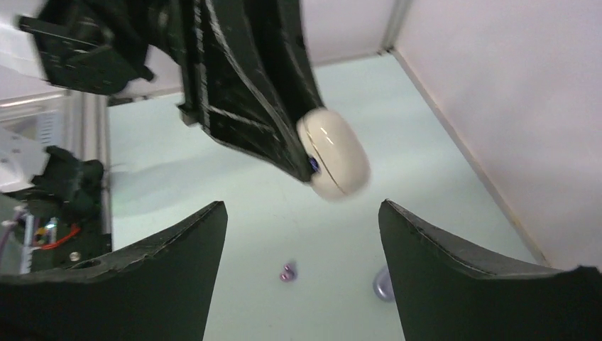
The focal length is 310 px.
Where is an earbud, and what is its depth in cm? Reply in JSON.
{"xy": [333, 147], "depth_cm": 16.5}
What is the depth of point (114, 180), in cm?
57.5
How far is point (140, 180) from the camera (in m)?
0.578
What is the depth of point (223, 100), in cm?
19.3
